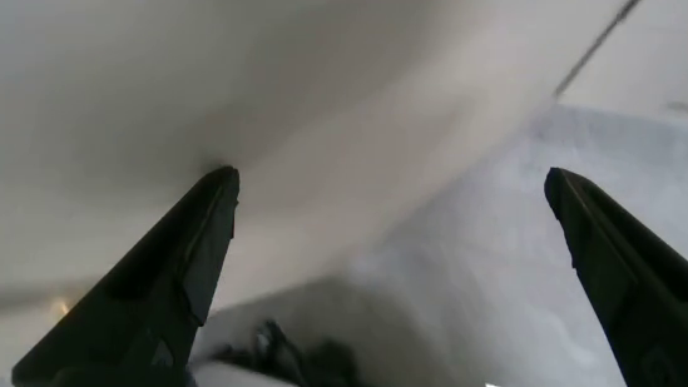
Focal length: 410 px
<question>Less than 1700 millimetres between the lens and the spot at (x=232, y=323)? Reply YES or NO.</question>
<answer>YES</answer>
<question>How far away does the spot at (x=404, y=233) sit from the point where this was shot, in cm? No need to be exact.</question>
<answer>I'd say 70 centimetres.</answer>
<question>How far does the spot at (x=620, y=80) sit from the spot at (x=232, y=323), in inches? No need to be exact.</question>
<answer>Close to 28 inches.</answer>
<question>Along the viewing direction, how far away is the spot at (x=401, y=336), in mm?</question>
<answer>It's about 676 millimetres away.</answer>
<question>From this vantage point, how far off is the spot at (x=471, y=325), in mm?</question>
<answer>Roughly 652 millimetres from the viewpoint.</answer>
